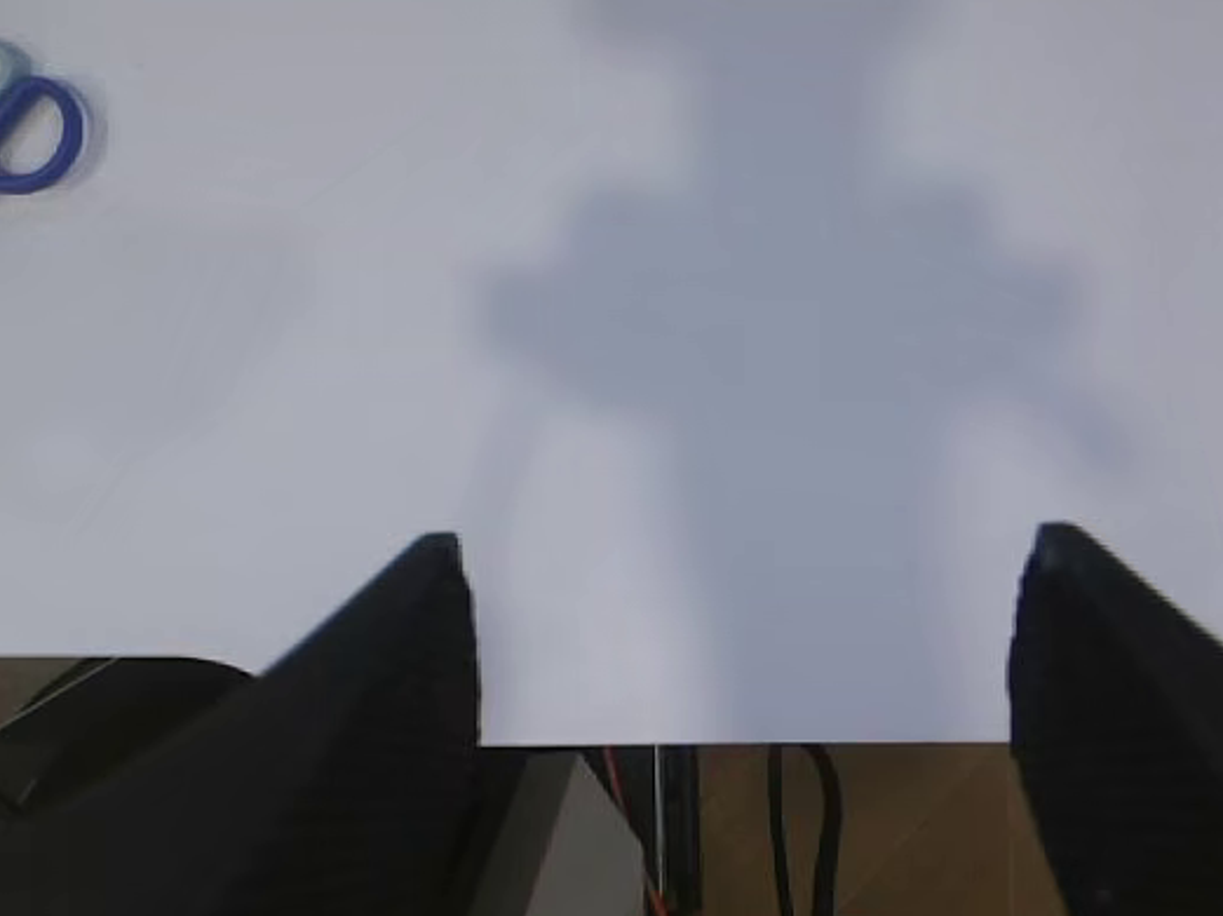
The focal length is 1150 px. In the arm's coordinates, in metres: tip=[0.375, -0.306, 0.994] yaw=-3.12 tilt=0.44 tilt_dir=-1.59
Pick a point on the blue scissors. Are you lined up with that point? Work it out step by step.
Blue scissors: pixel (22, 92)
Going straight down, the gripper lands at: (713, 415)
Offset right in the picture: about -0.194 m
Offset up in the picture: about 0.094 m
Picture right, in the arm's axes = (cos(yaw), sin(yaw)) = (cos(-3.12), sin(-3.12)) = (-1.000, -0.022)
Picture up, in the arm's axes = (-sin(yaw), cos(yaw)) = (0.022, -1.000)
Move = offset right * picture right + offset up * picture up = -0.194 * (-1.000, -0.022) + 0.094 * (0.022, -1.000) = (0.196, -0.090) m
Goal = tip + move = (0.375, -0.306) + (0.196, -0.090) = (0.571, -0.396) m
Distance to move = sqrt(0.196^2 + (-0.090)^2) = 0.216 m
Lined up (within 0.02 m)? 0.216 >= 0.02, so no
